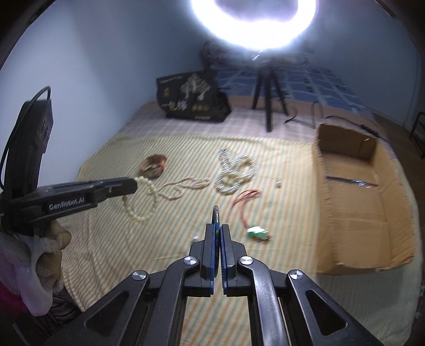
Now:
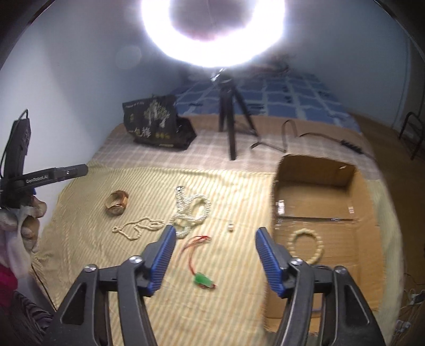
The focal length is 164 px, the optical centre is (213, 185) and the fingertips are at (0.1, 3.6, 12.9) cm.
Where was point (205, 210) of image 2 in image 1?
[252, 169]
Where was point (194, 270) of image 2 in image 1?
[247, 223]
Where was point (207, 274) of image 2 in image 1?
[260, 226]
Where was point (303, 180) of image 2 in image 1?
[335, 149]
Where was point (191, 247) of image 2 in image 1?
[241, 201]
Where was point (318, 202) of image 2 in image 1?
[349, 168]
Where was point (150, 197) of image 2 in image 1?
[192, 160]
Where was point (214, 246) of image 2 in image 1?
[264, 200]
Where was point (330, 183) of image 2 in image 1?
[356, 154]
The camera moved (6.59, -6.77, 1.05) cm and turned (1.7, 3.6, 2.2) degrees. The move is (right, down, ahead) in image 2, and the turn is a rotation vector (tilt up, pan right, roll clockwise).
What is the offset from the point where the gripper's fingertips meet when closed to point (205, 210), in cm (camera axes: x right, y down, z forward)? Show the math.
In image 1: (252, 169)
Lens distortion: small
Corrected for the turn = (252, 169) rotated by (-1.7, -3.6, -2.2) degrees = (241, 173)
Disparity in y = 173 − 210 = -37 px
Pixels from centre = 173 − 185 = -12 px
Depth = (focal length × move down − pixels from centre × move ahead) / disparity = (164 × (-6.77) − (-12) × 1.05) / (-37) = (-1110.28 − (-12.6)) / (-37) = -1097.68 / (-37) = 29.7 cm
Right of the camera ≈ -1.5 cm
Down from the camera ≈ 4.7 cm
From the fingertips = (right, down, depth) − fingertips = (-1.5, 4.7, 29.7) − (0.1, 3.6, 12.9) = (-1.6, 1.1, 16.8) cm
Would closing now pinch that exact spot? no
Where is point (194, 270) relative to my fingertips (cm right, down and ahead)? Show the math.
In image 1: (247, 223)
Lens distortion: too large to triangulate
Depth ≈ 22.5 cm
Right of the camera ≈ -3.0 cm
Down from the camera ≈ 13.1 cm
From the fingertips = (right, down, depth) − fingertips = (-3.0, 13.1, 22.5) − (0.1, 3.6, 12.9) = (-3.1, 9.5, 9.6) cm
Would closing now pinch that exact spot? no
